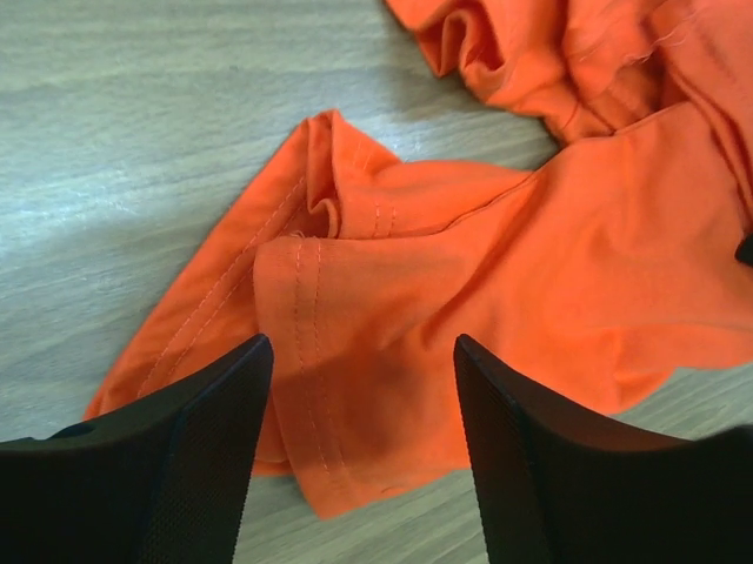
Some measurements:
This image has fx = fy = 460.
* **sideways alignment to the cloth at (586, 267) (meters):** right by 0.090
* **fingertip plane to the cloth (meters):** 0.045
